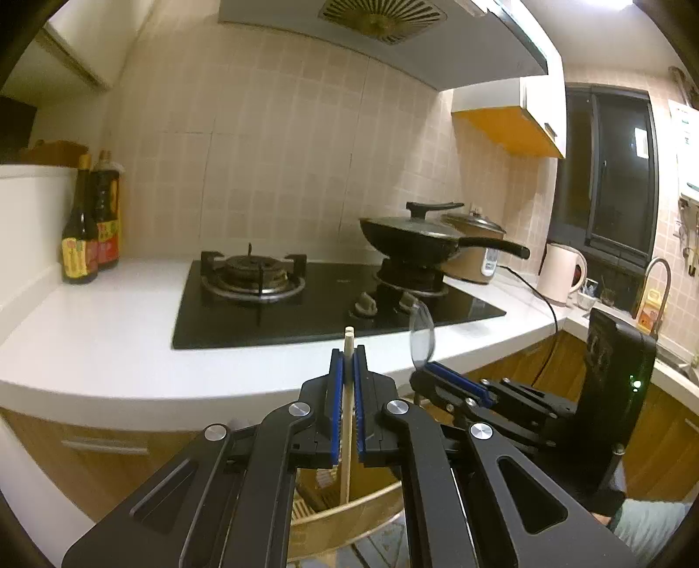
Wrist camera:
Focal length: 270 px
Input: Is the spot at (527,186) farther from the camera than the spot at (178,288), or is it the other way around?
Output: The spot at (527,186) is more distant.
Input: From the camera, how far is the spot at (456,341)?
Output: The camera is 17in from the spot at (456,341).
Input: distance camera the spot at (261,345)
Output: It's roughly 13in from the lens.
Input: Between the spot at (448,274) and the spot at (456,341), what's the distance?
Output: 23in
